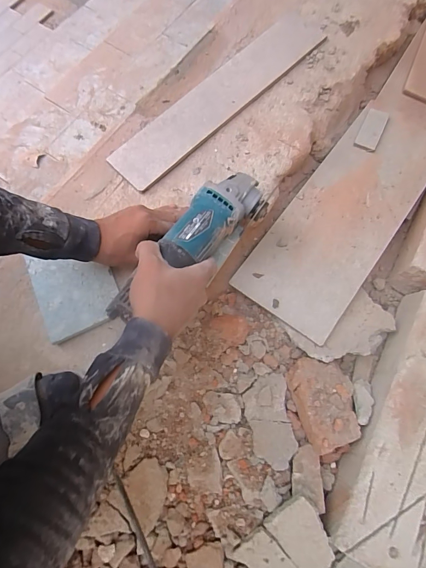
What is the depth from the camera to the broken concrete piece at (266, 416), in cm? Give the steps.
Edge pixels: (260, 376), (279, 471)
Actual size across the view ≈ 12.7 cm
Size in the image = √((279 − 260)² + (471 − 376)²) = 97 px
Focal length ≈ 350 px
Depth = focal length × actual size ÷ size in the image = 350 × 12.7 ÷ 97 = 45.8 cm
